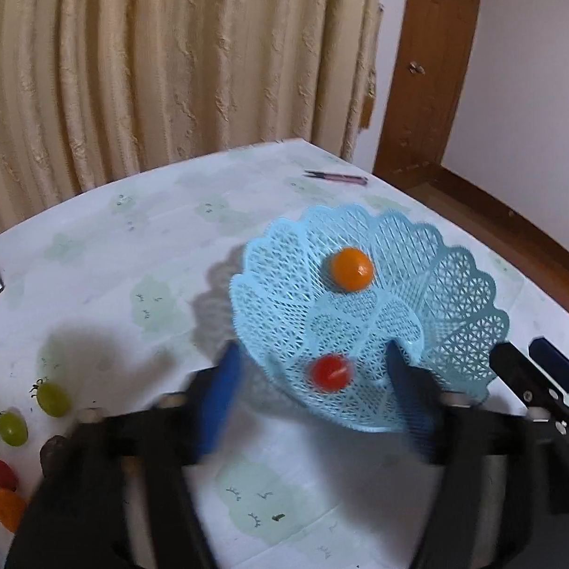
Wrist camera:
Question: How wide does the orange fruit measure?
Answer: Approximately 3.9 cm

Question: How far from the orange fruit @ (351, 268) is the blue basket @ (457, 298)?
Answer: Approximately 10.2 cm

